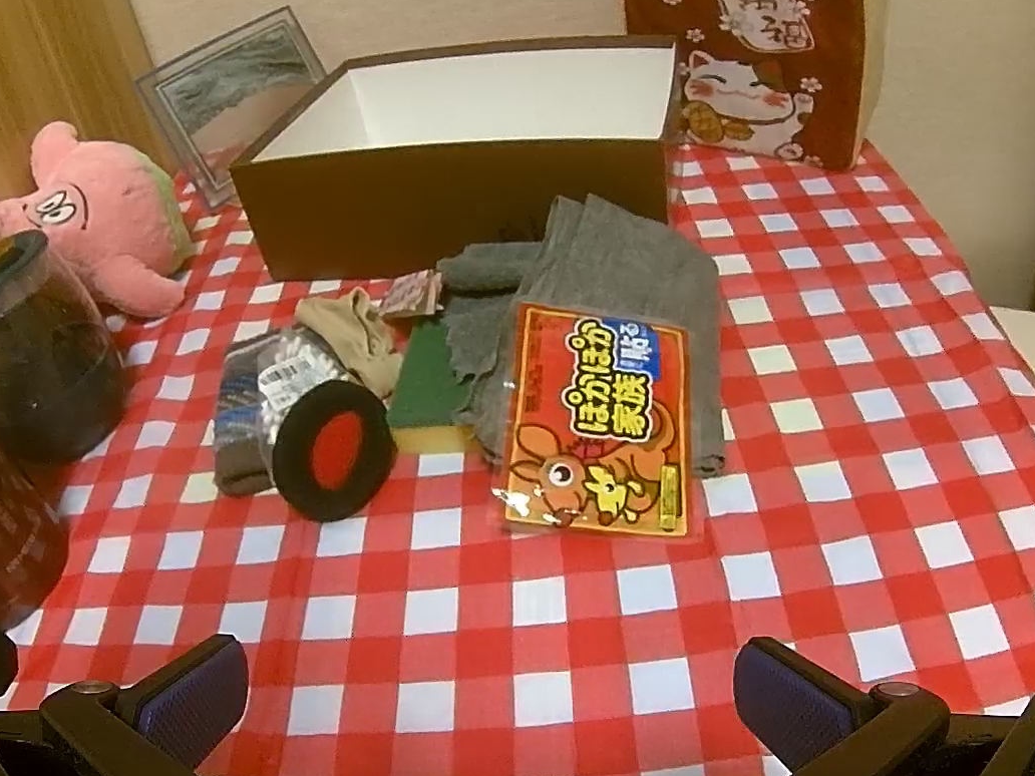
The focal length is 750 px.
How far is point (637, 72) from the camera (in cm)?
62.6
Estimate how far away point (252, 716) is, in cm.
34.8
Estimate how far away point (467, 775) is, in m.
0.311
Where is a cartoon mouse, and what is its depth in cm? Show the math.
Position in the image: (618, 481)
Endpoints: (527, 481), (664, 458)
Size in the image = √((664 − 527)² + (481 − 458)²) = 139 px
Actual size ≈ 7.7 cm
Depth = focal length × actual size / size in the image = 750 × 7.7 / 139 = 41.5 cm
